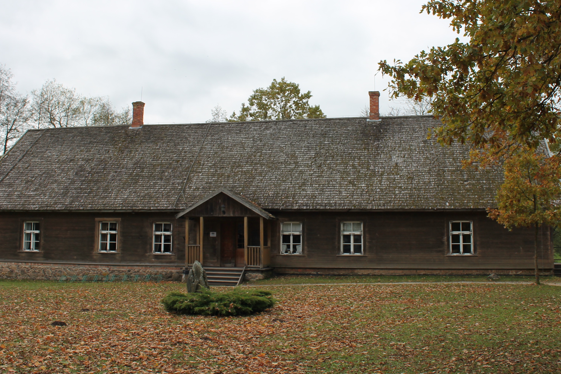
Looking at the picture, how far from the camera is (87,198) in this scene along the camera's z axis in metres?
23.2

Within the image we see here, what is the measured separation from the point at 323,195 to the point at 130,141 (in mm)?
10858

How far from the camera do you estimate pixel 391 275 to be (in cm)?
2129

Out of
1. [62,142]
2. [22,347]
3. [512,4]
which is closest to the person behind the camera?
[512,4]

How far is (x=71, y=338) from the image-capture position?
10.0 meters

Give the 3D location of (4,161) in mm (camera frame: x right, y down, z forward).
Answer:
(-13974, -1319, 26263)

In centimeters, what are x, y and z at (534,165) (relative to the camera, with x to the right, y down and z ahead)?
(794, -68, 1614)

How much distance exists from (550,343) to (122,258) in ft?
59.1

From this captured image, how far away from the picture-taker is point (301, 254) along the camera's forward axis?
2198 cm

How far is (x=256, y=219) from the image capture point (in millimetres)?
22400

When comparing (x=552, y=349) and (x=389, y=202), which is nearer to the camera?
(x=552, y=349)

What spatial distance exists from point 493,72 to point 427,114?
24.2 m

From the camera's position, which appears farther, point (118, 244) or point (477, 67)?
point (118, 244)

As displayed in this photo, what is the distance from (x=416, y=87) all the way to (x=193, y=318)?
763 centimetres

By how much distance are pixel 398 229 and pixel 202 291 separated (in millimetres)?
10544

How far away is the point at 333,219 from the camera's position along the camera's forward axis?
71.4 feet

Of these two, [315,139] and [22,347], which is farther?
[315,139]

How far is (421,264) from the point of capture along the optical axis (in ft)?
69.6

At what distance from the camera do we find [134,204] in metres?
22.4

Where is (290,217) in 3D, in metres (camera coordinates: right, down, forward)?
(0.43, 1.27, 22.03)

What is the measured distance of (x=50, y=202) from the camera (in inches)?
916

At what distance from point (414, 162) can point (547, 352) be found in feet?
48.4

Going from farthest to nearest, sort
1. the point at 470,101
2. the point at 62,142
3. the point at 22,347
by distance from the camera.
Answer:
the point at 62,142
the point at 22,347
the point at 470,101
